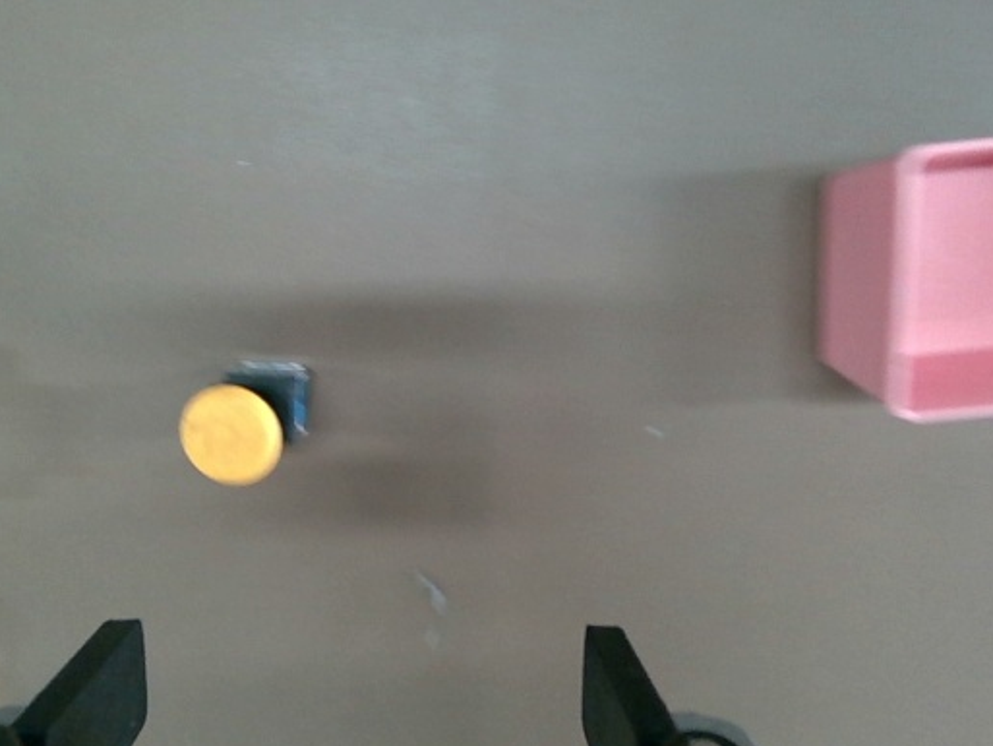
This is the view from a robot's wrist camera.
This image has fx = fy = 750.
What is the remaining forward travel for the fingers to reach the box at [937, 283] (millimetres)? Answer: 211 millimetres
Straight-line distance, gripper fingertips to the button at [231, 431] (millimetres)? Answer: 149 millimetres
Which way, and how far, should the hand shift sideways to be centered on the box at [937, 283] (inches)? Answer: right by 10.6 inches
